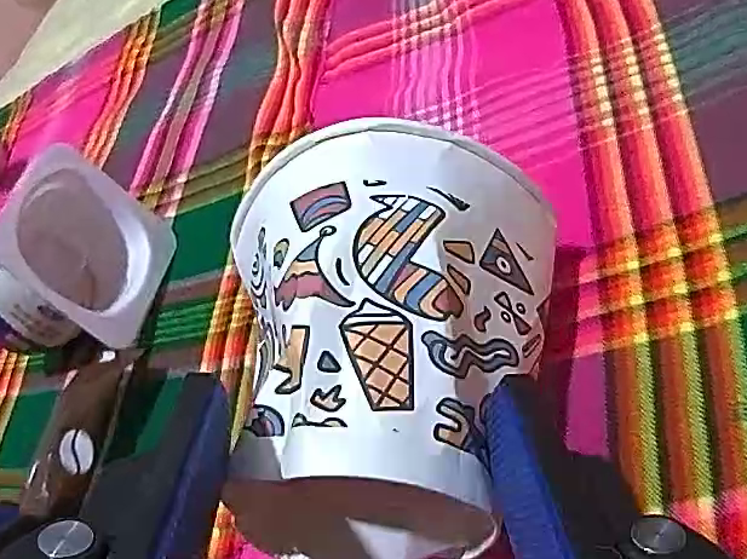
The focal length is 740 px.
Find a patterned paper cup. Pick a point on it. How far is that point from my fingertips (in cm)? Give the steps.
Where the fingertips would meet: at (356, 418), depth ≈ 12.9 cm
Patterned paper cup: at (392, 328), depth ≈ 11.9 cm
Ahead = object depth - fingertip depth = 11.9 - 12.9 = -1.0 cm
Right of the fingertips ≈ 0.6 cm
Down from the fingertips ≈ -1.8 cm
Distance = √(ahead² + right² + down²) = √((-1.0)² + 0.6² + (-1.8)²) = 2.1 cm
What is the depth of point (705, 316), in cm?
14.4
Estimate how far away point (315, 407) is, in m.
0.112
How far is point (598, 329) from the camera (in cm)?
15.8
